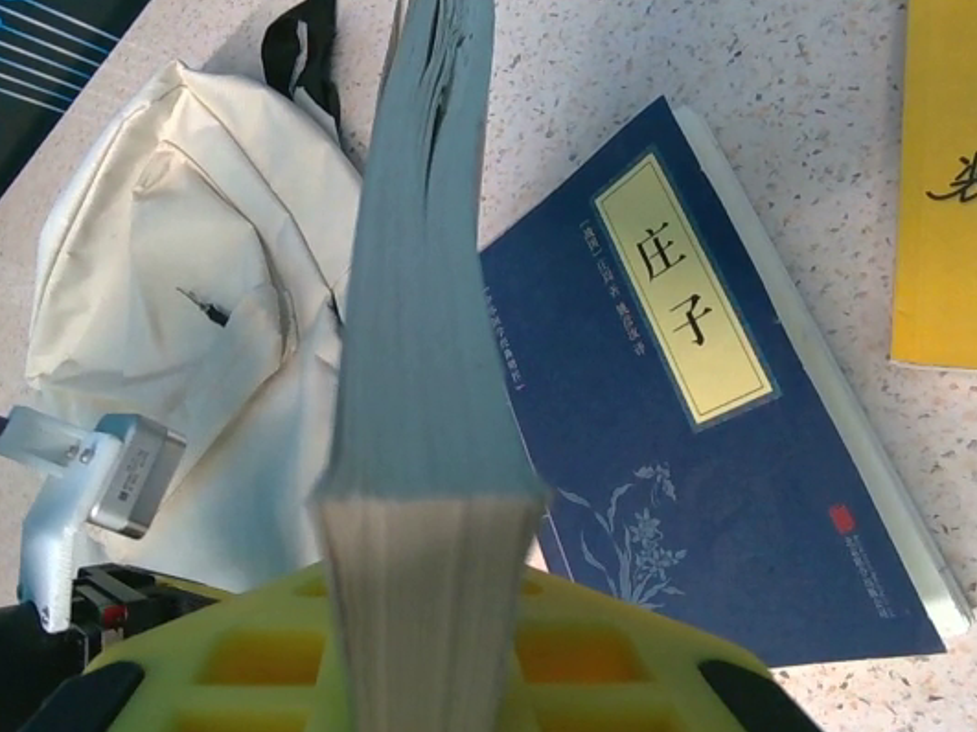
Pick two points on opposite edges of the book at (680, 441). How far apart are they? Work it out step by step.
Actual size ~ 18.4 cm
Edges: (548, 197), (800, 663)
Size in pixels = sqrt((800 - 548)**2 + (663 - 197)**2) = 530 px
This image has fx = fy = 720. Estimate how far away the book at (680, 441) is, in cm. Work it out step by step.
Depth = focal length * actual size / size in pixels = 720 * 18.4 / 530 = 25.0 cm
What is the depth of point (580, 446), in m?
0.283
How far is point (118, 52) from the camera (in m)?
0.623
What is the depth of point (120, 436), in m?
0.267
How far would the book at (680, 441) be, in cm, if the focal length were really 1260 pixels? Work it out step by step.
Depth = focal length * actual size / size in pixels = 1260 * 18.4 / 530 = 43.7 cm
